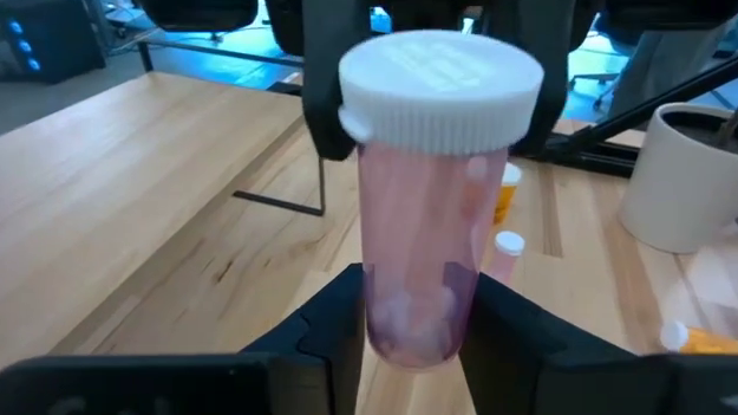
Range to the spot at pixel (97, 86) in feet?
9 feet
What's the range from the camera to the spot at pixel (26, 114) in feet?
8 feet
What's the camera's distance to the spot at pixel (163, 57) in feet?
10 feet
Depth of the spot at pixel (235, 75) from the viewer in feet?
10 feet
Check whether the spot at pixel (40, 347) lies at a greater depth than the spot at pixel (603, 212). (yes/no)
No
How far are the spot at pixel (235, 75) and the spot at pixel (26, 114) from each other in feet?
4 feet
